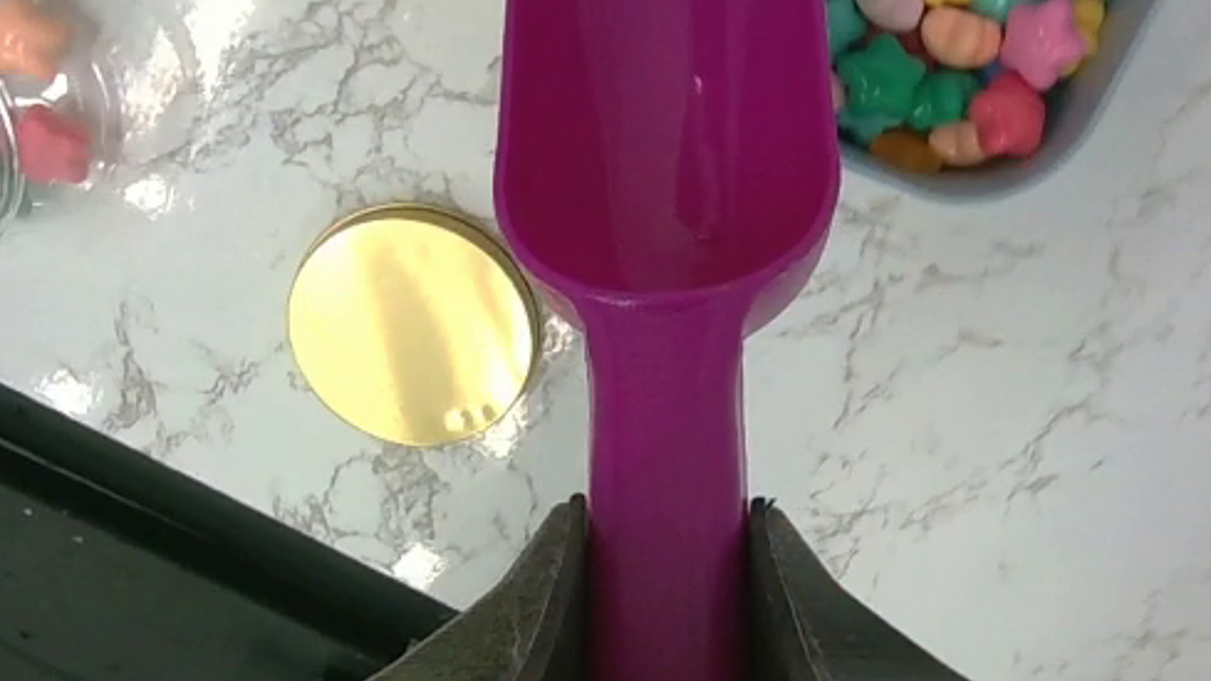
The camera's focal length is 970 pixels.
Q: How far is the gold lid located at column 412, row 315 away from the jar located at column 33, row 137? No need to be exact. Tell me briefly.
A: The distance is about 12 centimetres.
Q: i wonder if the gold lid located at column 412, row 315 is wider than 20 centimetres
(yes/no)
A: no
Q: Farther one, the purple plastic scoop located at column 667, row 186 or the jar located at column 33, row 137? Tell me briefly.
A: Farther: the jar
